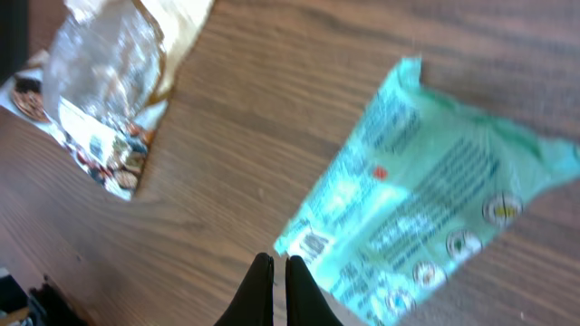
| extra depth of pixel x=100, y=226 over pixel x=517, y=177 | 7.9 inches |
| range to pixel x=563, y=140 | 4.5 inches |
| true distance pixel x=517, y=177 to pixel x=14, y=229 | 23.0 inches |
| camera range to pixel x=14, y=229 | 16.7 inches |
